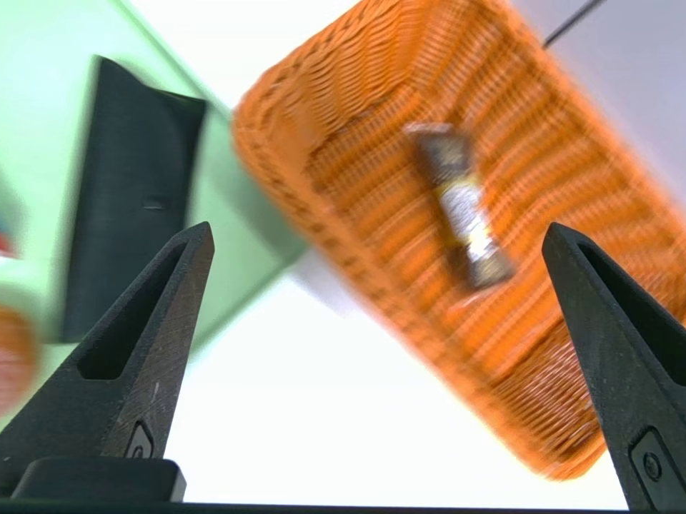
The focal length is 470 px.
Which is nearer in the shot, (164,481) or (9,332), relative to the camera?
(164,481)

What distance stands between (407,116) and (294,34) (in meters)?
0.108

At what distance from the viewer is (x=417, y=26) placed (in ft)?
1.029

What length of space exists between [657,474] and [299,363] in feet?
0.885

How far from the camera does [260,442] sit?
1.032 ft

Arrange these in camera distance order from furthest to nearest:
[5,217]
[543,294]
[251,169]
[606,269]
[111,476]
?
1. [543,294]
2. [5,217]
3. [251,169]
4. [606,269]
5. [111,476]

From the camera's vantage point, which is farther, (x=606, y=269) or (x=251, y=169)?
(x=251, y=169)

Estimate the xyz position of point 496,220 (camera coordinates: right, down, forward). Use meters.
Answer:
(0.120, -0.029, 0.363)

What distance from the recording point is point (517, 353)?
347mm

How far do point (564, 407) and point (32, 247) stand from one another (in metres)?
0.359

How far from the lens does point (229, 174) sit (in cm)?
33.0

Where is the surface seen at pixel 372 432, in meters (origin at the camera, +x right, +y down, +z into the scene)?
(0.021, 0.127, 0.335)

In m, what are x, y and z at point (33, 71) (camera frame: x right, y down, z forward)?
(-0.208, -0.125, 0.307)

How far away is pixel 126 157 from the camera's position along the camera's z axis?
0.913 feet

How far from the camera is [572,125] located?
307 millimetres

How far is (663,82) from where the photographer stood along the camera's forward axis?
425mm

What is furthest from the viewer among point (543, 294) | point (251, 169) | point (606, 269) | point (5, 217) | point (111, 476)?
point (543, 294)

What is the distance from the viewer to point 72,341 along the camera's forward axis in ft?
0.856

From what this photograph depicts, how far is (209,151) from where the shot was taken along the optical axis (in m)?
0.329

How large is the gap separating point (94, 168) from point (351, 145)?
17.2 centimetres

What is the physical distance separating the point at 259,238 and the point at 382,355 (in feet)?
0.410

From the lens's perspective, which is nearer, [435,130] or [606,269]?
[606,269]

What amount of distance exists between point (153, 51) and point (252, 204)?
130mm
